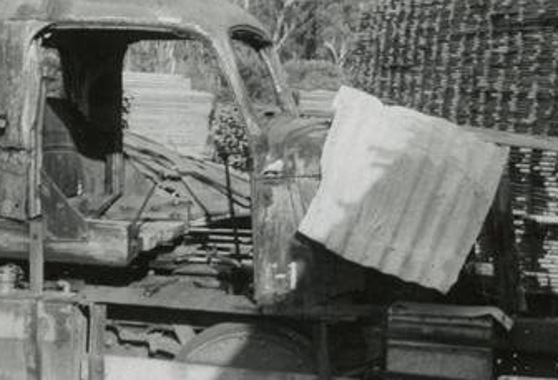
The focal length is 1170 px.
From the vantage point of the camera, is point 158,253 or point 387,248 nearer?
point 387,248

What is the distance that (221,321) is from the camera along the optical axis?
239 inches

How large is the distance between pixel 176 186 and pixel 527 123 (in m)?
6.40

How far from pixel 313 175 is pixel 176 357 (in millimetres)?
1221

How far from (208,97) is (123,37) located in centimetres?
786

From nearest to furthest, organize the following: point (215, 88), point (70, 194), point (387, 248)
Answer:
point (387, 248) < point (70, 194) < point (215, 88)

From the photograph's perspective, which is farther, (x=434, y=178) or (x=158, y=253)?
(x=158, y=253)

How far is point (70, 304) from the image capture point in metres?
5.78

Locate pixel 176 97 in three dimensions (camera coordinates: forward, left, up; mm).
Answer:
(14041, 1234, 1125)

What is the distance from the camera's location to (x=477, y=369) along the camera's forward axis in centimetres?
563

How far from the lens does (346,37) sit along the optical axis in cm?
3349

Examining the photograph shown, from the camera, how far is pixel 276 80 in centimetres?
630

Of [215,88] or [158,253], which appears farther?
[215,88]

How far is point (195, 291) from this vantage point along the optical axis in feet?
20.0

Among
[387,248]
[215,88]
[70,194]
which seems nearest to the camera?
[387,248]

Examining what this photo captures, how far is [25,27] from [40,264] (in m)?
1.20

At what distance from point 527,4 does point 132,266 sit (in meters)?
8.24

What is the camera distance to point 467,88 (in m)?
13.6

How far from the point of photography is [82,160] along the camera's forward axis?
22.0ft

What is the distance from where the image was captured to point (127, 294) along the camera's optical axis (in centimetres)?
596

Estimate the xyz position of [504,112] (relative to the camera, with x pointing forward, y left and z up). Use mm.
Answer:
(13094, -2443, 857)

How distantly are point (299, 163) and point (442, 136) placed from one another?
67 centimetres

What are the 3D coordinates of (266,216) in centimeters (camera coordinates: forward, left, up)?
(556, 6, -13)
